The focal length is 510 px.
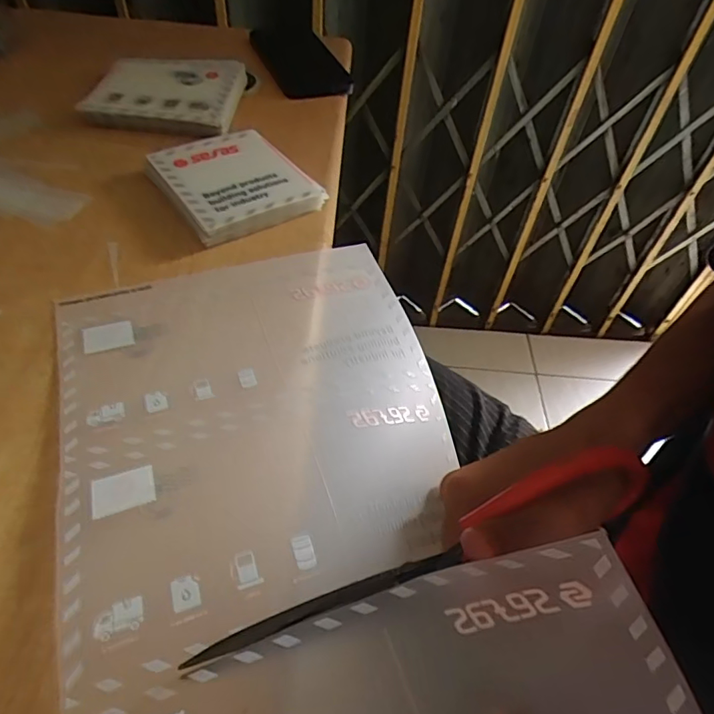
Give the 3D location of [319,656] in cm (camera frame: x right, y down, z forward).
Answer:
(-1.4, 11.5, 19.7)

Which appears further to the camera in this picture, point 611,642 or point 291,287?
point 291,287

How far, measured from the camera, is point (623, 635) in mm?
174

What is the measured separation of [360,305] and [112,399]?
0.529 ft

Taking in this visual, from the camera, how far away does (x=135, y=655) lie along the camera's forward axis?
0.194 meters

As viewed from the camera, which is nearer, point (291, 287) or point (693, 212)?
point (291, 287)

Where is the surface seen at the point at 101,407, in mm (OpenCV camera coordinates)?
(-137, 27, 276)

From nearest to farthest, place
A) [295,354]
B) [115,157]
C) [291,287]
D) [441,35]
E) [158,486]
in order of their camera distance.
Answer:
[158,486] < [295,354] < [291,287] < [115,157] < [441,35]

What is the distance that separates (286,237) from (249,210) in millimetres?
34

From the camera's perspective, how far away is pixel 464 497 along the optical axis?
9.59 inches

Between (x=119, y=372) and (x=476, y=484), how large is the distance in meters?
0.206

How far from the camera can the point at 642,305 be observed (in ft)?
4.492

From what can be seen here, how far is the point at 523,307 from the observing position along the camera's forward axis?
1.428 m

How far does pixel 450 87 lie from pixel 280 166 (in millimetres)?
787

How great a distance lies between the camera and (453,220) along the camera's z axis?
1.146 m

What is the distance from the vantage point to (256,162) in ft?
1.322

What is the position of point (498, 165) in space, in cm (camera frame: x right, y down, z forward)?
(28.8, -38.8, 104.2)

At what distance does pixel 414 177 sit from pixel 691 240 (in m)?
0.662

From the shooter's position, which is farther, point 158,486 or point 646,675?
point 158,486

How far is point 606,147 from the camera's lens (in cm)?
101.1

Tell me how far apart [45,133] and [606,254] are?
3.836 feet

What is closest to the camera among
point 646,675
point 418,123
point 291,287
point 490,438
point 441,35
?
point 646,675

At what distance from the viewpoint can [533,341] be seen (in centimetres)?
137.6
